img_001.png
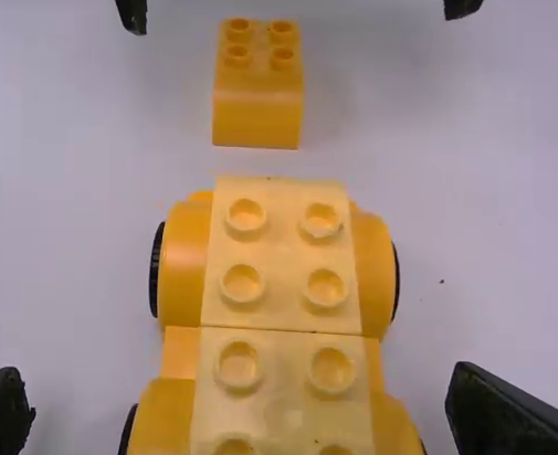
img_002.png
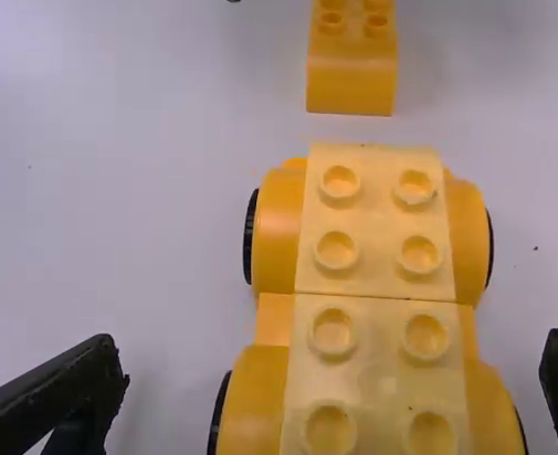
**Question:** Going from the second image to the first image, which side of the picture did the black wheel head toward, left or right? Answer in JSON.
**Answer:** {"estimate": "left"}

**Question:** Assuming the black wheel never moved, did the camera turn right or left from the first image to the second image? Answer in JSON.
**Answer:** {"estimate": "left"}

